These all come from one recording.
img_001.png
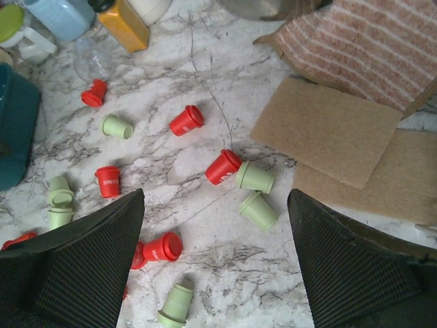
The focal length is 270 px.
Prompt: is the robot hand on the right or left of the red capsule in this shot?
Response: Right.

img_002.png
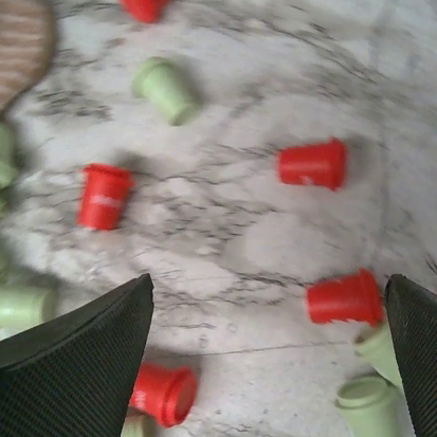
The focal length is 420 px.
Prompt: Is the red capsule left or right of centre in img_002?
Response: Right.

